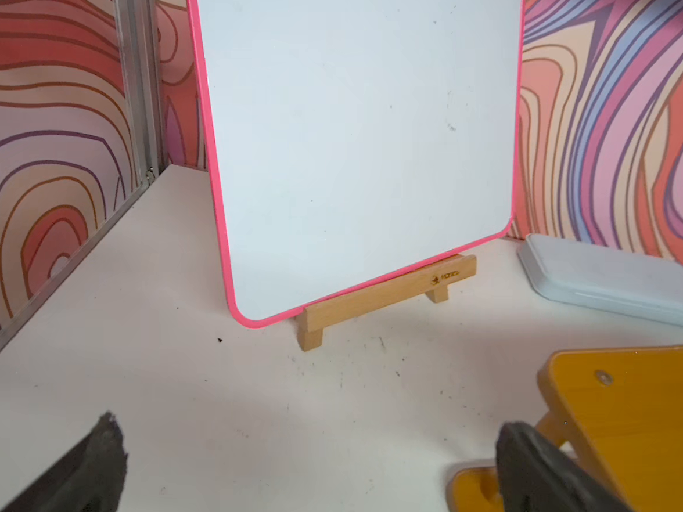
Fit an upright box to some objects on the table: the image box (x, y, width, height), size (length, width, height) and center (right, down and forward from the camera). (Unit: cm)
wooden stand: [297, 255, 180, 96], [19.3, 2.0, 6.0], [4.3, 4.2, 37.0] cm

